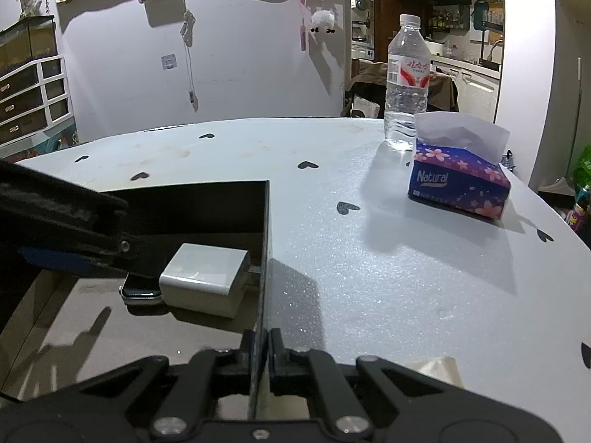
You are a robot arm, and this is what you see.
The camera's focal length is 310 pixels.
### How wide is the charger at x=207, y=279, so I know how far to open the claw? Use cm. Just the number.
5.5

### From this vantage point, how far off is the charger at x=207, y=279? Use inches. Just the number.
7.6

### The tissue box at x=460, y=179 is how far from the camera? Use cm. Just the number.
27.3

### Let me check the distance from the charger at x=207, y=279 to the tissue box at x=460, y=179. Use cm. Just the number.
27.3

